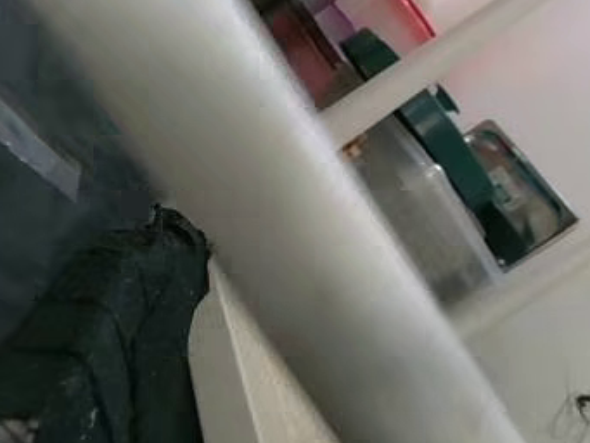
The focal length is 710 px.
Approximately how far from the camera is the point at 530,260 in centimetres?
90.4

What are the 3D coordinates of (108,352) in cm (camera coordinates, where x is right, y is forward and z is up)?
(-1.8, 7.3, -1.3)

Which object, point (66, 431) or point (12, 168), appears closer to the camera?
point (66, 431)

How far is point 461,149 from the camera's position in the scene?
90.8 centimetres

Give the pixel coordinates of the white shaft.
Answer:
(213,163)

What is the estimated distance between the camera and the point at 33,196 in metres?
0.379

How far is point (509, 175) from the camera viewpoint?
43.59 inches

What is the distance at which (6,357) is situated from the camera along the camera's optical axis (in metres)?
0.070

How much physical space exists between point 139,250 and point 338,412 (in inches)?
1.39

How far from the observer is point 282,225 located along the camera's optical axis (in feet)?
0.312

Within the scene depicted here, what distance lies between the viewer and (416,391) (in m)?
0.095

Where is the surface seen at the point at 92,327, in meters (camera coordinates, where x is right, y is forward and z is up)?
(-0.019, 0.071, -0.010)

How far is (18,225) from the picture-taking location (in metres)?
0.354

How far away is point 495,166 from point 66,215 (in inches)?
33.85
